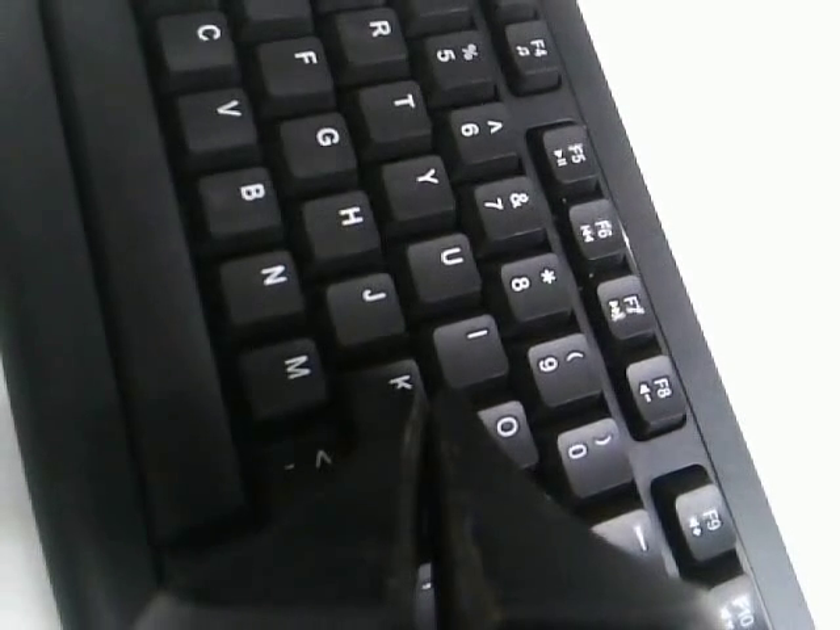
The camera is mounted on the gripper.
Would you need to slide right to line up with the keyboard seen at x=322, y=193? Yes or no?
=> No.
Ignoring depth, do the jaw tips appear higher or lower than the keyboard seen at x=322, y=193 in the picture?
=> Lower.
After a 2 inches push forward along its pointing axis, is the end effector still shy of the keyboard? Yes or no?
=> No.
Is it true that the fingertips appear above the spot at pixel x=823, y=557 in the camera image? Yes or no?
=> Yes.
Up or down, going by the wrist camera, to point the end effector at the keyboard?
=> Up.
